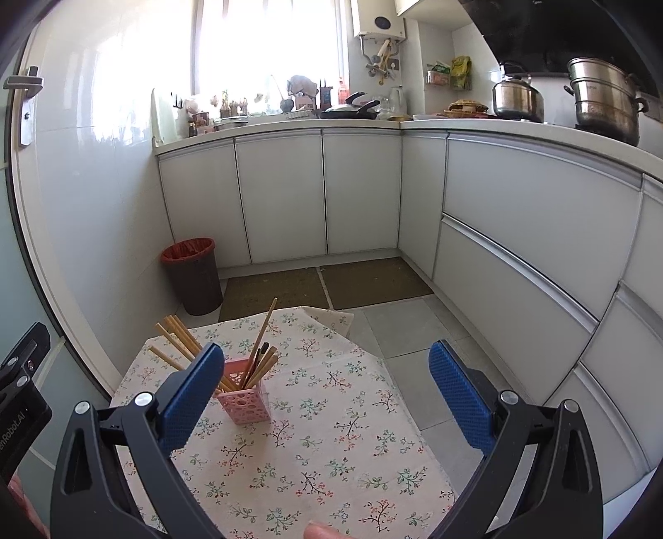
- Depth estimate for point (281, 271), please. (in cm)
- Looks like 139.7 cm.
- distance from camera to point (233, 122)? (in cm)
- I'd estimate 129.8 cm.
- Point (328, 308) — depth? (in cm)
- About 111.0 cm from the camera.
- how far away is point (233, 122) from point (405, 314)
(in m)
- That's roughly 1.455 m.
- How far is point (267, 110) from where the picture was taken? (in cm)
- 144.6 cm, roughly.
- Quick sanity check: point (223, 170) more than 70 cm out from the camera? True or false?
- True
